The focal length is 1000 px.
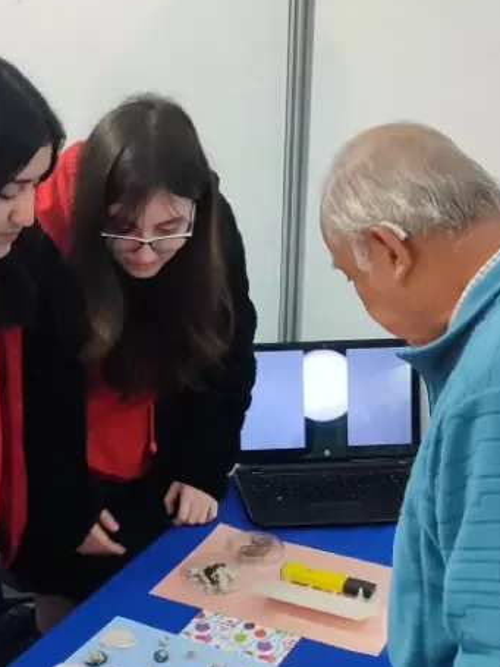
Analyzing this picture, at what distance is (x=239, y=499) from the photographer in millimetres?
1893

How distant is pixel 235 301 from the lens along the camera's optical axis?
178 cm

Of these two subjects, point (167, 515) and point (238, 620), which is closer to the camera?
point (238, 620)

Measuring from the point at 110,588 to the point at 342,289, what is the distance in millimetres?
947

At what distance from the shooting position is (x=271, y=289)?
2292mm

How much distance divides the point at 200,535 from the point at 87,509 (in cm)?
22

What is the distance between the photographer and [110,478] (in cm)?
170

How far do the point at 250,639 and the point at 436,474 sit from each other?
655 millimetres

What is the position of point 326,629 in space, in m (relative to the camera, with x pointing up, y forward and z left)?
(-0.43, 1.45, -0.11)

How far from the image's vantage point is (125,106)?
1.47m

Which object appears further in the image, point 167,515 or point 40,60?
point 40,60

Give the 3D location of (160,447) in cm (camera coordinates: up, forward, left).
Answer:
(-20, 176, 16)

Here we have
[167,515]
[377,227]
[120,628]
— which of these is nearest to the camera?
[377,227]

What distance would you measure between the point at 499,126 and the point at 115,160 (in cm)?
90

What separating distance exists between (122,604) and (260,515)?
385mm

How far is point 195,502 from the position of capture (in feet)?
5.79

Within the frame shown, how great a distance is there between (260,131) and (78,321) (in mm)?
847

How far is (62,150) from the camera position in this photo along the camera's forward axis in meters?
1.44

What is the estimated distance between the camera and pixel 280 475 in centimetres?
192

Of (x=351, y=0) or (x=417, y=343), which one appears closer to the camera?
(x=417, y=343)

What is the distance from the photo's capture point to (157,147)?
4.68 feet

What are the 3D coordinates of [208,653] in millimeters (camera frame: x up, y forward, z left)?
(-445, 1366, 56)

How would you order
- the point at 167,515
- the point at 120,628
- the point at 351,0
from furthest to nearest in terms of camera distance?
the point at 351,0
the point at 167,515
the point at 120,628
